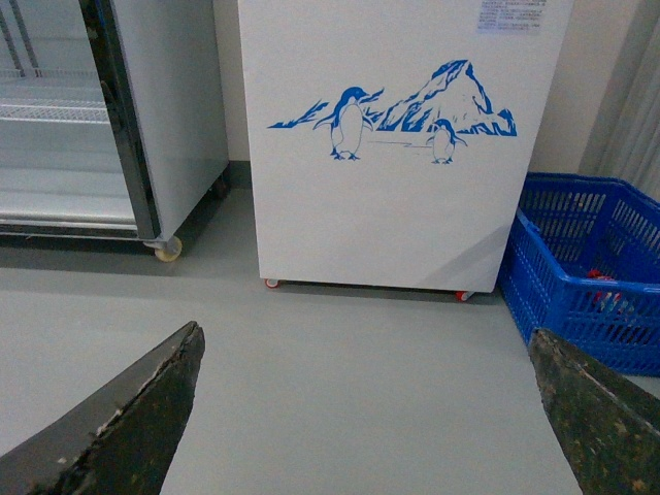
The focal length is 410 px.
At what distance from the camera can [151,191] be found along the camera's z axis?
2.597ft

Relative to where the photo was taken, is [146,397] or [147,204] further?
[147,204]

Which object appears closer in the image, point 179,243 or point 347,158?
point 347,158

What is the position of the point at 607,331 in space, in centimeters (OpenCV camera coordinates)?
(49.0, 13.7, 71.7)

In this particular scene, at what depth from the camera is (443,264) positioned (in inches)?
32.85

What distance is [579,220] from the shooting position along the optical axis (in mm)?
1032

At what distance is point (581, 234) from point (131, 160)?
3.481ft

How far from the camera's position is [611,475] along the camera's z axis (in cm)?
7.4

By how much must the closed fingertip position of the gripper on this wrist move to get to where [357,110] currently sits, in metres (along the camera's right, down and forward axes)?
(0.037, -0.259, 0.583)

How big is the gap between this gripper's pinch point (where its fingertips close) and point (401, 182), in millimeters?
672

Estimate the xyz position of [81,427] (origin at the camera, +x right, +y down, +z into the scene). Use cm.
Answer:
(-3.9, 2.8, 6.4)

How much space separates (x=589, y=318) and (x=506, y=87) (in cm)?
41.1

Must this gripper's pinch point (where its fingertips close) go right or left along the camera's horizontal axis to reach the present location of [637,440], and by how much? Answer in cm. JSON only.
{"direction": "right", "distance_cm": 4.3}

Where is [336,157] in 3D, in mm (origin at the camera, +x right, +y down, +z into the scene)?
(12, -171, 730)

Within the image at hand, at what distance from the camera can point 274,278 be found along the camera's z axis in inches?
34.61

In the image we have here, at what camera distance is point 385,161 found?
0.727 meters

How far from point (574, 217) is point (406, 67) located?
66.0cm

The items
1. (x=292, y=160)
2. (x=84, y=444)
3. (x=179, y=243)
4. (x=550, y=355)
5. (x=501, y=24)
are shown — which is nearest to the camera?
(x=84, y=444)

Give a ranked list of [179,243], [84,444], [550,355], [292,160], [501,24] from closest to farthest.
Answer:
[84,444], [550,355], [501,24], [292,160], [179,243]

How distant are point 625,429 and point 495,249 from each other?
79.1cm

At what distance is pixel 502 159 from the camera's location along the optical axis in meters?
0.713

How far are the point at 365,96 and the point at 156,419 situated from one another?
0.667 meters

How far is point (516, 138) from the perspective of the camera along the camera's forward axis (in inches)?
27.28

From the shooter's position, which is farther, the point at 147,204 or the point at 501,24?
the point at 147,204

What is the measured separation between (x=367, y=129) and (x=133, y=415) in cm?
68.1

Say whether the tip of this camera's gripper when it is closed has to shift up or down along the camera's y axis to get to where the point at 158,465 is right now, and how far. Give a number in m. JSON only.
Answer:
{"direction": "down", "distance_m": 0.020}

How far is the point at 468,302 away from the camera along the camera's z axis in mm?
901
